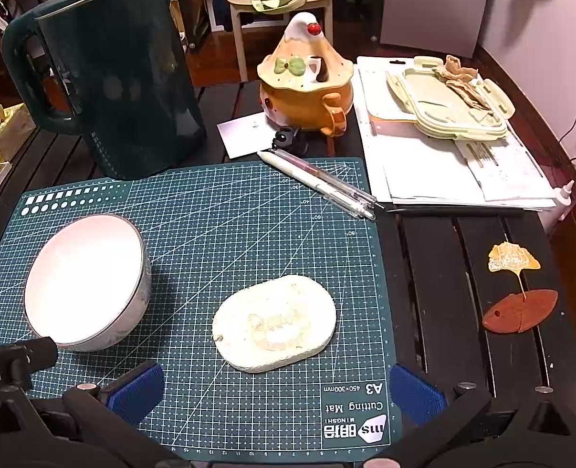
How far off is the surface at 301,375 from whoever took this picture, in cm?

Around 24.3 centimeters.

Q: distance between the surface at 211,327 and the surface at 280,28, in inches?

They're about 68.4 inches apart.

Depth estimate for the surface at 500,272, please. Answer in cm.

Looks like 28.6 centimeters.

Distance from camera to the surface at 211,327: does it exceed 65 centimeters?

Nope

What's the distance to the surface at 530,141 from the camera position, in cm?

Around 113.7 centimeters.

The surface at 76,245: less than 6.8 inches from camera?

Nope

